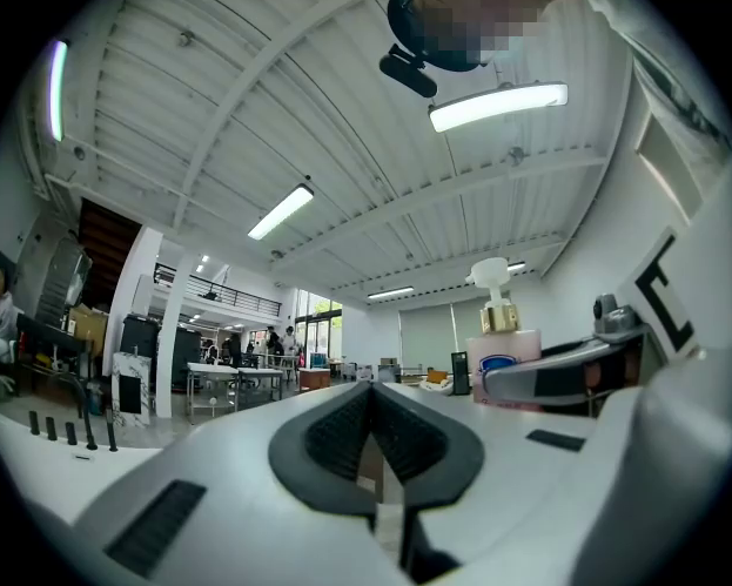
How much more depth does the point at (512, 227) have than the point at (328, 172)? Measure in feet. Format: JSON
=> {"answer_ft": 2.2}
